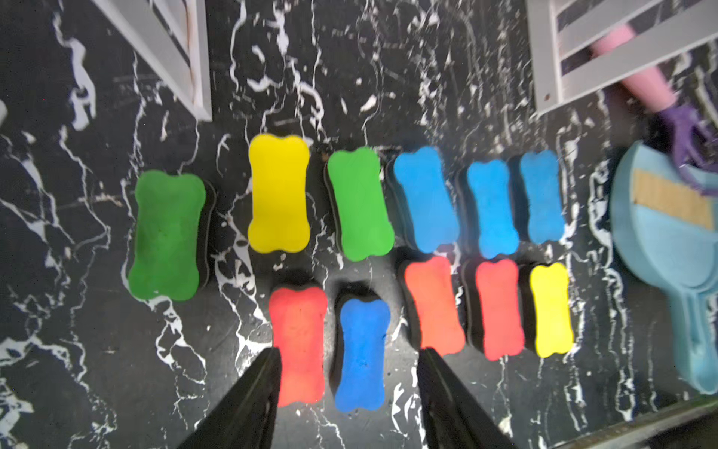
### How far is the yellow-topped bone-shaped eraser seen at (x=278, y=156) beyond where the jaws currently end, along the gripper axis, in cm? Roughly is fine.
Approximately 10 cm.

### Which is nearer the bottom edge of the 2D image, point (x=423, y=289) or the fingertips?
The fingertips.

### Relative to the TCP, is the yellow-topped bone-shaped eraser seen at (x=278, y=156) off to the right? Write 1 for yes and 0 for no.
0

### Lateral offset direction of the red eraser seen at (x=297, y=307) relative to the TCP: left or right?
Left.

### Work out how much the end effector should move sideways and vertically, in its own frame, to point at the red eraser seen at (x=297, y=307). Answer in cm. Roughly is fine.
Left: 4 cm, down: 3 cm.

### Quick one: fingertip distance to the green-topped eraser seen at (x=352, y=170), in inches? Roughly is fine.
Approximately 4 in.

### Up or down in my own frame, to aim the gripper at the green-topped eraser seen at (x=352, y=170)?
Up.

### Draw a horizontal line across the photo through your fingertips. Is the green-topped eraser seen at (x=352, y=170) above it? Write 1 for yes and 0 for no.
1.

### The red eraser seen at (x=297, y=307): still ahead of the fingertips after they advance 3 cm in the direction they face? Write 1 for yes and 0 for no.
1

